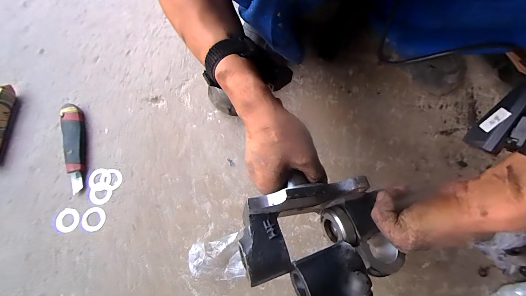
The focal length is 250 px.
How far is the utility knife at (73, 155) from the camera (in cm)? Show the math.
Edge pixels: (69, 103), (77, 194)
True size parallel to the image plane ≈ 17.3 cm
Size in the image = √((77 − 69)² + (194 − 103)²) = 91 px
Depth = focal length × true size ÷ size in the image = 250 × 17.3 ÷ 91 = 47.5 cm
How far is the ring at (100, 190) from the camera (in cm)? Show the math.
Edge pixels: (89, 194), (112, 194)
True size parallel to the image plane ≈ 4.3 cm
Size in the image = 112 − 89 = 23 px
Depth = focal length × true size ÷ size in the image = 250 × 4.3 ÷ 23 = 46.7 cm
